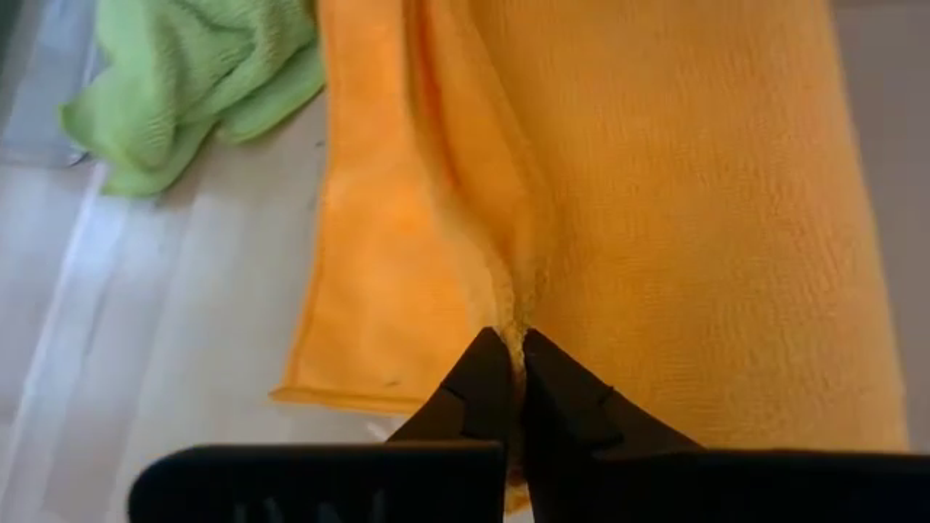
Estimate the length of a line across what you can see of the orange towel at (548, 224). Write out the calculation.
Actual span: about 17.6 cm
Edges: (320, 224), (871, 224)
Span in the image = 871 - 320 = 551 px
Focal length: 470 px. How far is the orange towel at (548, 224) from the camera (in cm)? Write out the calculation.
Distance from the camera = focal length * actual span / span in the image = 470 * 17.6 / 551 = 15.0 cm
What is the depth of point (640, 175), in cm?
13.9
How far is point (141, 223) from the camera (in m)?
0.25
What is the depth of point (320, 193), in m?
0.20
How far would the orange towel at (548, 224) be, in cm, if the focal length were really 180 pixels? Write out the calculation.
Distance from the camera = focal length * actual span / span in the image = 180 * 17.6 / 551 = 5.7 cm
